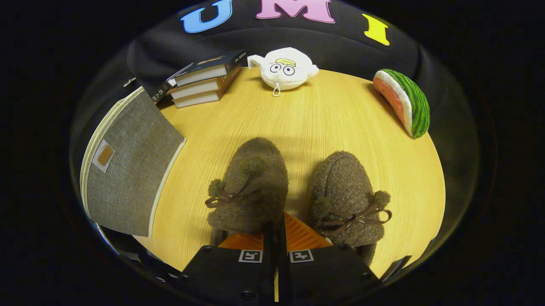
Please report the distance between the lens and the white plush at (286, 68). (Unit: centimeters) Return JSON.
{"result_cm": 27.1}
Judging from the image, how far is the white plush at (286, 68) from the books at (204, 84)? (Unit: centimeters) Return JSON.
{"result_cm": 20.8}
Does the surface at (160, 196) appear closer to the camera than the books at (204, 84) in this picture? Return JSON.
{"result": true}
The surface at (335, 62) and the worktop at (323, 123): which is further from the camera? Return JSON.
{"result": "surface at (335, 62)"}
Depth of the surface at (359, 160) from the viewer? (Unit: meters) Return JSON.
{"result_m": 0.214}
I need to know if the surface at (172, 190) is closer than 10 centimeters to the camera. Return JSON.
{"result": false}
